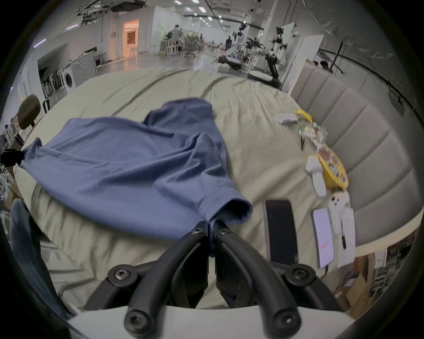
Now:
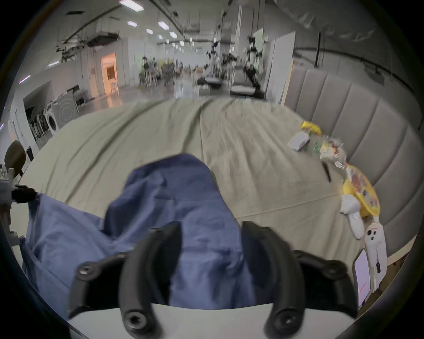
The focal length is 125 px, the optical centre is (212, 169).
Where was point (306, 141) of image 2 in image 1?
[292, 120]
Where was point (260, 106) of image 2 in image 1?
[266, 89]
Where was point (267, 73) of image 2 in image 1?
[288, 66]
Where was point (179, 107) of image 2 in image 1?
[198, 77]
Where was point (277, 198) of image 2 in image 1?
[251, 139]
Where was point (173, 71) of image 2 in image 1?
[196, 45]
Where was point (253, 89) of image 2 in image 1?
[270, 77]
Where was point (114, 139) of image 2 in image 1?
[145, 91]
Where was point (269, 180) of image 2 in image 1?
[249, 130]
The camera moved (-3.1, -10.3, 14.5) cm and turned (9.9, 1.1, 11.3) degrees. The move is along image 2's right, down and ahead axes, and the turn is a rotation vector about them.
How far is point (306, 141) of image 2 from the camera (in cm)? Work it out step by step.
Same point in image 1: (292, 120)
Lens distortion: too large to triangulate
Depth by eye ≈ 37.8 cm
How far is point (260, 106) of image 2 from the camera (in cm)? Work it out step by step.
Same point in image 1: (266, 89)
Lens distortion: too large to triangulate
Depth by eye ≈ 65.4 cm
